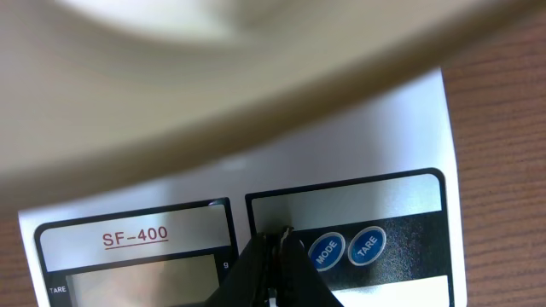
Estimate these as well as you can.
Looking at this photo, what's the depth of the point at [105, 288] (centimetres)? 9.6 centimetres
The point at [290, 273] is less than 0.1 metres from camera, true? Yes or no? Yes
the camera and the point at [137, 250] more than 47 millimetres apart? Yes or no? Yes
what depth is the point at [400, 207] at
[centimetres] 9.5 centimetres
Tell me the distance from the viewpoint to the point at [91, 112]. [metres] 0.093 metres
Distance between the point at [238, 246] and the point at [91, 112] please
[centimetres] 6.8 centimetres
